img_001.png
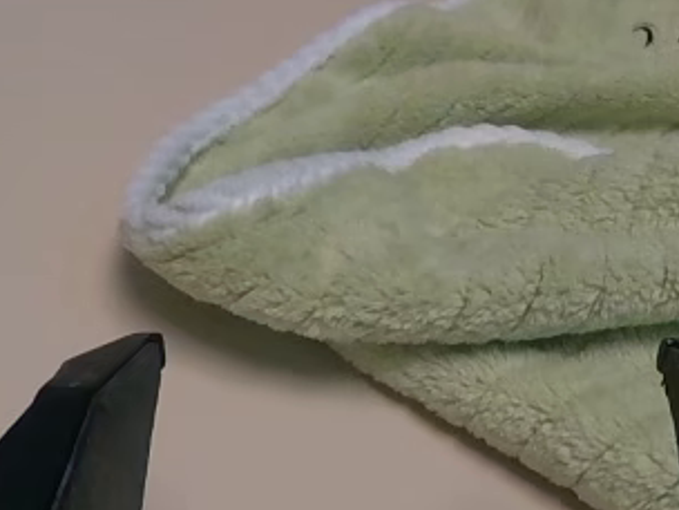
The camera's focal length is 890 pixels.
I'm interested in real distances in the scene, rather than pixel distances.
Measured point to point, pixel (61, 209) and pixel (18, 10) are 11.5 cm apart.
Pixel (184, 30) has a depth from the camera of 31.8 cm.
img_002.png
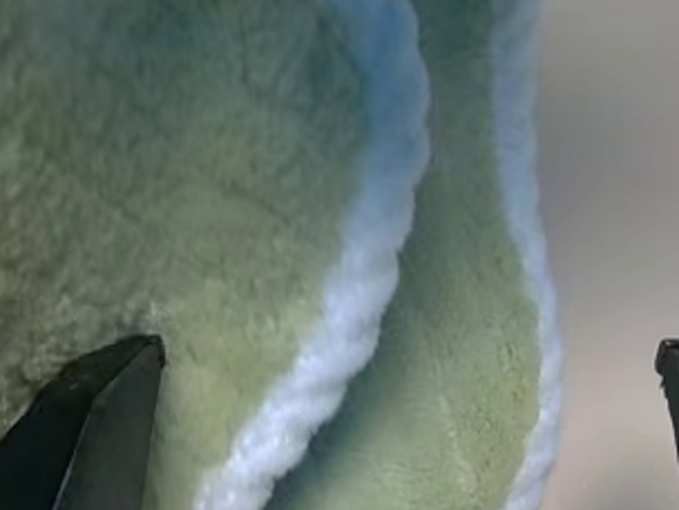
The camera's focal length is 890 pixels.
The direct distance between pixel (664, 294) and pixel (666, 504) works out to 5.8 cm.
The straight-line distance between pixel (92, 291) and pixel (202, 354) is 2.0 cm.
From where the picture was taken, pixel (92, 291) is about 12.3 cm away.
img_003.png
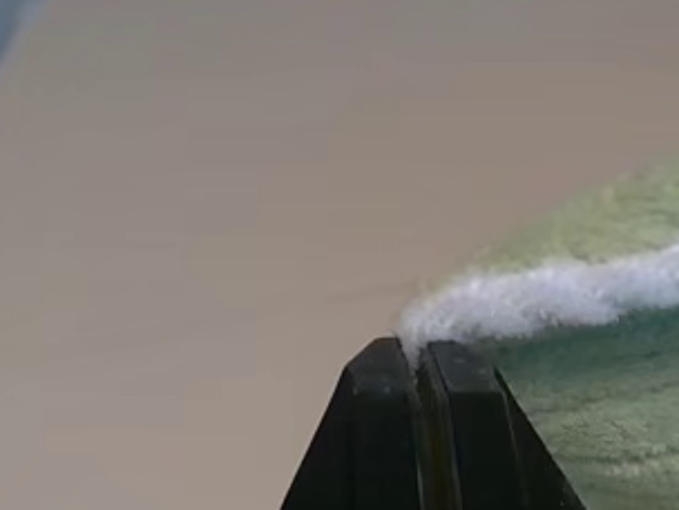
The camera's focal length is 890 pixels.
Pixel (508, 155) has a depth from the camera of 53.0 cm.
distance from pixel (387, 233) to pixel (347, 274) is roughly 3.9 cm
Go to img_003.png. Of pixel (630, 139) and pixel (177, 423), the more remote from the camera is pixel (630, 139).
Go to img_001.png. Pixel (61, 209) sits 24.6 cm from the camera.
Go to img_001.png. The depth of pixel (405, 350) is 20.2 cm.
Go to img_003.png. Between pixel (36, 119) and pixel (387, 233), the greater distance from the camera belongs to pixel (36, 119).
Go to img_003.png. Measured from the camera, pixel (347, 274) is 46.1 cm away.
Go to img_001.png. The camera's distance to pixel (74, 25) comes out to 31.7 cm.
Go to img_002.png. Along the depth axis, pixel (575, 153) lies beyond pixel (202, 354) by 11.7 cm.
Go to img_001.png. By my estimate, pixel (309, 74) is 28.5 cm from the camera.
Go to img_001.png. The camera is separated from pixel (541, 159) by 26.2 cm.
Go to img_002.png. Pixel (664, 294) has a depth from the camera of 20.5 cm.
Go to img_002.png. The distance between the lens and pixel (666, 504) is 16.4 cm.
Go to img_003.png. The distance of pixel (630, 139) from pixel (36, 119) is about 43.7 cm.
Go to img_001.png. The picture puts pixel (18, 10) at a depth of 32.2 cm.
